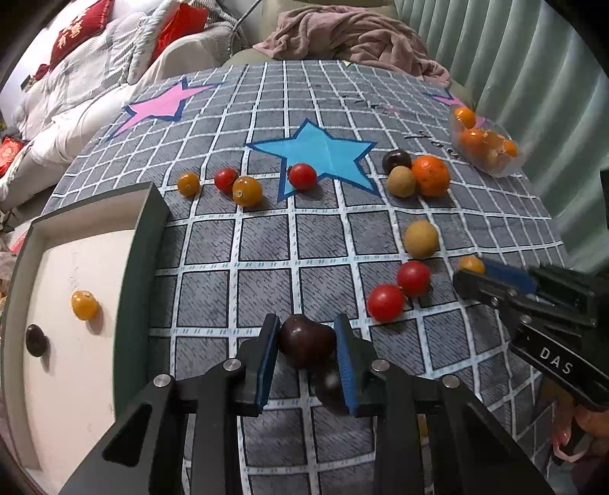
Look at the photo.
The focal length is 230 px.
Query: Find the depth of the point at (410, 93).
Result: About 33.7 centimetres
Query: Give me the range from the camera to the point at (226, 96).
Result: About 27.9 centimetres
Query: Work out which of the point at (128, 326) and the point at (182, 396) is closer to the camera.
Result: The point at (182, 396)
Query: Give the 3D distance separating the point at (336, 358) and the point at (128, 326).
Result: About 11.8 centimetres
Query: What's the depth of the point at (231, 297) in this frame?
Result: About 13.9 centimetres
